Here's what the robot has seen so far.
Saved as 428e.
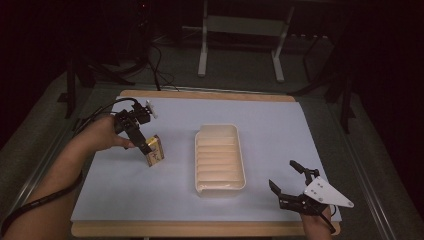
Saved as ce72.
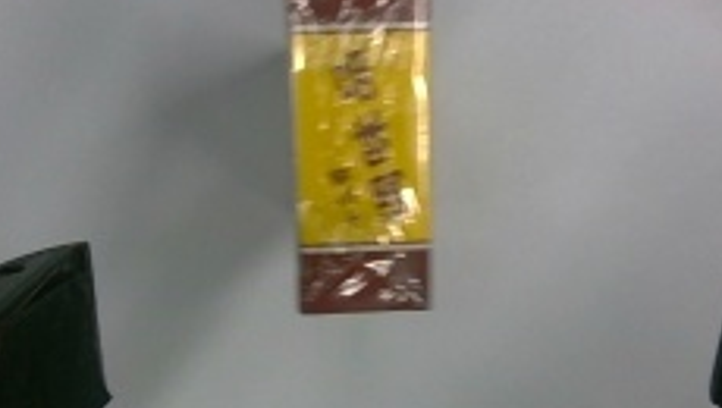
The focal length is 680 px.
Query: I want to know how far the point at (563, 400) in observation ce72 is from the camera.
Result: ~24.8 cm
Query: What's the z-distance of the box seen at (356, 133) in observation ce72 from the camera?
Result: ~11.3 cm
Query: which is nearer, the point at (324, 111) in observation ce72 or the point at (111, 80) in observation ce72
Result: the point at (324, 111) in observation ce72
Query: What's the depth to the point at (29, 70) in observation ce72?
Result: ~22.6 cm
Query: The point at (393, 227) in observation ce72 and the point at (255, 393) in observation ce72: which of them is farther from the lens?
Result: the point at (255, 393) in observation ce72
